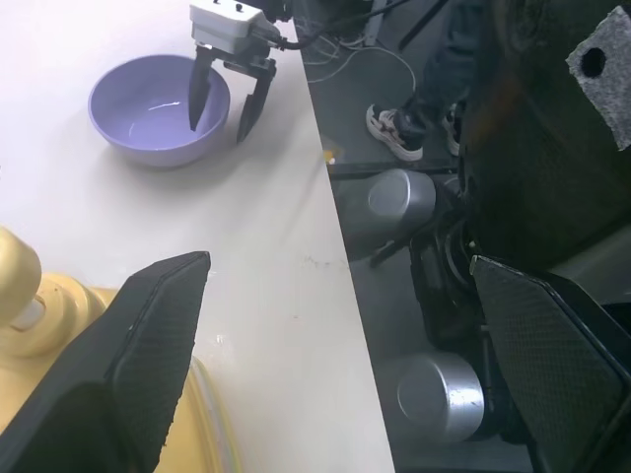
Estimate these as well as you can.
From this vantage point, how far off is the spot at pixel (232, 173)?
The spot at pixel (232, 173) sits about 38.2 centimetres away.
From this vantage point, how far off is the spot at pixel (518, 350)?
The spot at pixel (518, 350) sits about 7.8 centimetres away.
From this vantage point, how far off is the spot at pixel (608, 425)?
The spot at pixel (608, 425) sits about 5.8 centimetres away.
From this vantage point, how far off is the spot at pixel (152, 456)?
The spot at pixel (152, 456) sits about 6.7 centimetres away.
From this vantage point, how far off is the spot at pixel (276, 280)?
The spot at pixel (276, 280) sits about 33.7 centimetres away.
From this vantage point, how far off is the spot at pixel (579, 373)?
The spot at pixel (579, 373) sits about 6.4 centimetres away.
